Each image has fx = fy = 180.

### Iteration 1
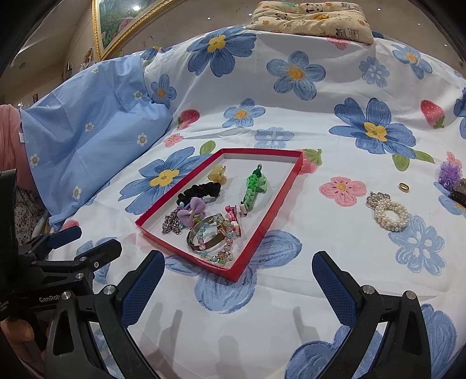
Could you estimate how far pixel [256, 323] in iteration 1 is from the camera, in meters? About 0.135 m.

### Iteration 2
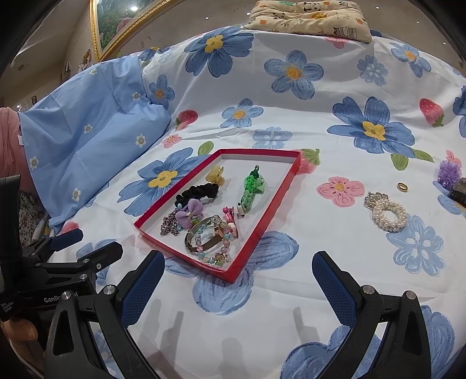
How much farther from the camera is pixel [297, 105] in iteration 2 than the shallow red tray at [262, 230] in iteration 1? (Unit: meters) 0.255 m.
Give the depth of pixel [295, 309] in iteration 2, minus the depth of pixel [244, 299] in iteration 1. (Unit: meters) -0.021 m.
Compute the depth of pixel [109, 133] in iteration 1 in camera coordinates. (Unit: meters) About 0.520 m.
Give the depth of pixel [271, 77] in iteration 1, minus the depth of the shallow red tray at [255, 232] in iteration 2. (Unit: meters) 0.242 m.
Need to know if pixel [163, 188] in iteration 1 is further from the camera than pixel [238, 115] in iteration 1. No.
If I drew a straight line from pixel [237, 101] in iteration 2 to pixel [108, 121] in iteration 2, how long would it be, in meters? About 0.574 m.
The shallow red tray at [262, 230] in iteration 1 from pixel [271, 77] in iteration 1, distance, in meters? About 0.486 m.
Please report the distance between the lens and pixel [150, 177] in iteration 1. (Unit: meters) About 0.456 m.
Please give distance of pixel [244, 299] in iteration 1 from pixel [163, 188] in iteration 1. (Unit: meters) About 0.328 m.
